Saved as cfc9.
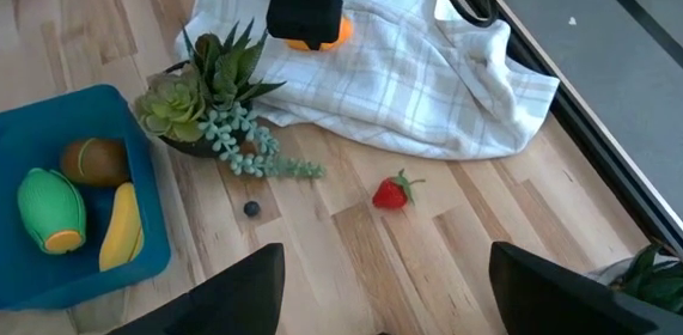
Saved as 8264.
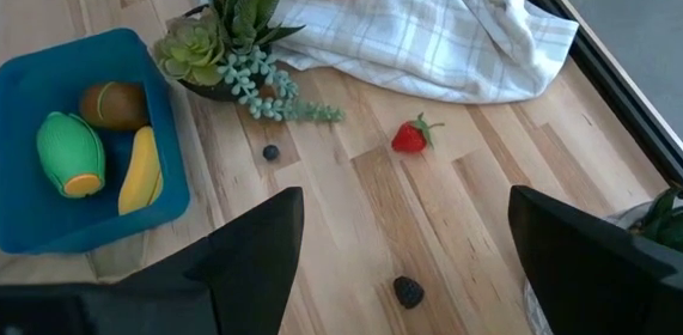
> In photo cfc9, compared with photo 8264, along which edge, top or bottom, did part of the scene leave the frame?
bottom
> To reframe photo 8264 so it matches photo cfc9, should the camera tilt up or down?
up
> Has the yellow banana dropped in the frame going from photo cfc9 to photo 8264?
no
